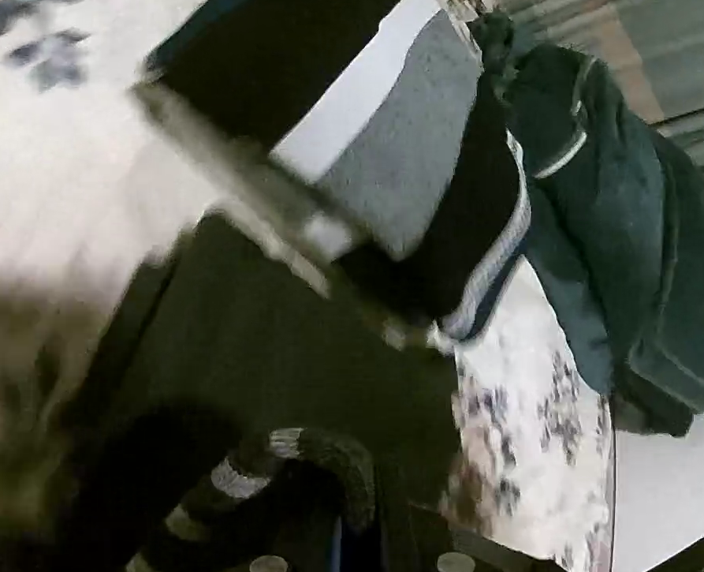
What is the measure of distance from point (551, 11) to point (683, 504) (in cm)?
121.7

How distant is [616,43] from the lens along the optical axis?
43.15 inches

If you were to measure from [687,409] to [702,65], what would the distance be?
1.003 m

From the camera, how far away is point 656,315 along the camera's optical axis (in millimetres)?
674

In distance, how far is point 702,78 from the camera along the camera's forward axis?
1072 millimetres

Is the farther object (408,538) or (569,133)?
(569,133)

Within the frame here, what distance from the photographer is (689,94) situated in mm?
1119

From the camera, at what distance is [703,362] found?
70.8 cm

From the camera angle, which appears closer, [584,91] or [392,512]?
[392,512]

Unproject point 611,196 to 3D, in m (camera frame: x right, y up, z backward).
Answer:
(0.343, 0.125, -0.578)

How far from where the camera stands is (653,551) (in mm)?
743

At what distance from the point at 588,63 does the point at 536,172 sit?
0.932ft

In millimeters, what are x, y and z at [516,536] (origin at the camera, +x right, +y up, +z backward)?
(194, -288, -491)

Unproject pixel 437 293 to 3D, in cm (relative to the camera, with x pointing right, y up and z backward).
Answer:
(6.6, -0.5, -37.6)

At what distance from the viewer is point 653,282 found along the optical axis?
0.648 metres

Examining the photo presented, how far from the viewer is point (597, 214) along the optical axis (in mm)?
580

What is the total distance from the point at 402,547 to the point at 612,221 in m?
0.625

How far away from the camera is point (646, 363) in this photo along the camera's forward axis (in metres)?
0.714

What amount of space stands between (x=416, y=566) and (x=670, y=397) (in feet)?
3.071

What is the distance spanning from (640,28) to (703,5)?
0.228 m
